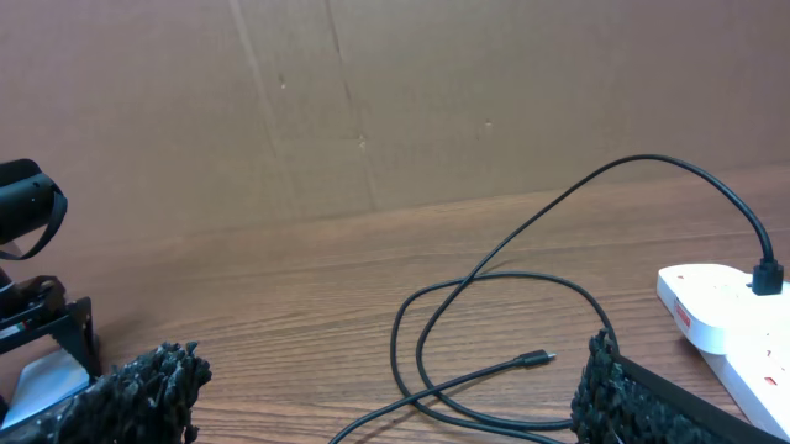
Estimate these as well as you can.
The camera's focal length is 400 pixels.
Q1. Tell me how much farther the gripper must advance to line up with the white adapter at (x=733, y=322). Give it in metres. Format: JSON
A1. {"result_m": 0.130}

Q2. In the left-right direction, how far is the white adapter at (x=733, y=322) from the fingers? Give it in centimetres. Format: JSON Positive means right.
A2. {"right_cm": 21.4}

